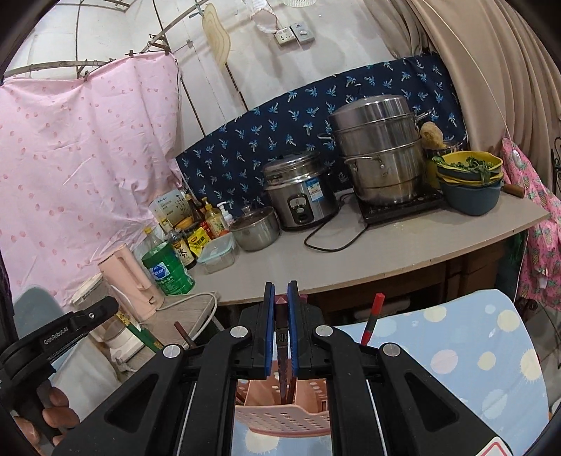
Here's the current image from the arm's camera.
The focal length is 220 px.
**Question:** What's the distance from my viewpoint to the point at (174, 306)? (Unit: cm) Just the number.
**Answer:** 59.1

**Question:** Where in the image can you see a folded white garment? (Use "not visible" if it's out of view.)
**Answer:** not visible

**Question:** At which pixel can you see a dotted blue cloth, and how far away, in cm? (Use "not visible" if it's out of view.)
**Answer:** (455, 336), 24.6 cm

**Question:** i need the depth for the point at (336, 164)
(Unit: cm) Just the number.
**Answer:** 91.5

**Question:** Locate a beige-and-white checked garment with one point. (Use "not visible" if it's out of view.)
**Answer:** not visible

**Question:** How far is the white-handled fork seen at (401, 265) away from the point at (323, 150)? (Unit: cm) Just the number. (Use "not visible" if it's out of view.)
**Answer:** not visible

